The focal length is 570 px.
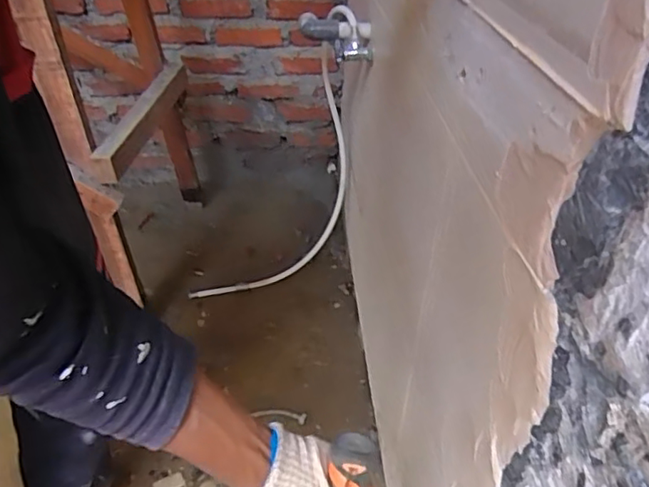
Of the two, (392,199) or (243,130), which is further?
(243,130)

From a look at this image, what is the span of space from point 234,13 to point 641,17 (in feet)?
4.585

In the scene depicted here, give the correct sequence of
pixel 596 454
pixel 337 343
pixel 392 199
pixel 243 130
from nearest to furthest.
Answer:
pixel 596 454, pixel 392 199, pixel 337 343, pixel 243 130

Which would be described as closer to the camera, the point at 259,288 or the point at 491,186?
the point at 491,186

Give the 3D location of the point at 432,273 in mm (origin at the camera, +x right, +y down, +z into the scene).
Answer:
(127, 35, 664)

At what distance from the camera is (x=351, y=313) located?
1.363m

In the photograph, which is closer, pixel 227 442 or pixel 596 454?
pixel 596 454

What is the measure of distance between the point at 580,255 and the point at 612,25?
0.129 metres

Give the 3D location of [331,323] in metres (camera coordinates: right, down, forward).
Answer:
(0.016, 0.189, 1.338)

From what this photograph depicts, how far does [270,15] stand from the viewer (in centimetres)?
151.7

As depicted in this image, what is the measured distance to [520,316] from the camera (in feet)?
1.340

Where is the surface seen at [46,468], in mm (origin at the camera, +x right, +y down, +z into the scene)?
(-399, 322, 814)

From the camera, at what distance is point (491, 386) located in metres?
0.466

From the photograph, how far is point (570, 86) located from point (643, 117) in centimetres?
6.1

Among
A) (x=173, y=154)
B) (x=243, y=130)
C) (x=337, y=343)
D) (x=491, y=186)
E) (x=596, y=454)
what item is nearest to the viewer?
(x=596, y=454)

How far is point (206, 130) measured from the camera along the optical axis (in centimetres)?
168.5

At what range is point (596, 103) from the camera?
307 millimetres

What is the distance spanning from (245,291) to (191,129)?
56.0 centimetres

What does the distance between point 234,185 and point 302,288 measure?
48.2 cm

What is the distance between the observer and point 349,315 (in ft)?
4.444

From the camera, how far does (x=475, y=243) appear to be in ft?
1.663

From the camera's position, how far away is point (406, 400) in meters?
0.786

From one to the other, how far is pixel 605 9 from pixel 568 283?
0.161 metres
